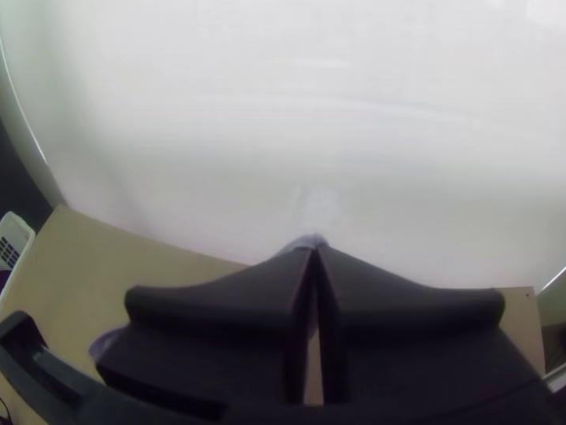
Prompt: What's the distance to the point at (384,164) from the camera position, in cm? Leave out the unit.
Response: 38.3

Prompt: I need to know: is the point at (183,264) over 80 centimeters from the camera?
Response: no

Prompt: Let me know the depth of the point at (350,57). Give it in cm. Leave out the unit.
Response: 28.1

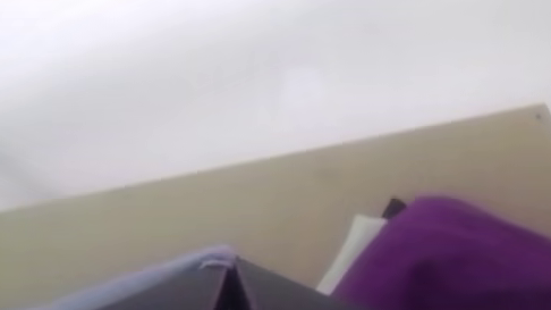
Prompt: What's the distance to the point at (431,65) from the camera position, in cm? Leave out the unit.
Response: 53.7

Prompt: I need to know: is the point at (391,228) over 10 centimeters from the camera?
Response: yes

Prompt: Let me know the depth of the point at (289,217). Give it in cm. Leave out the unit.
Response: 46.0

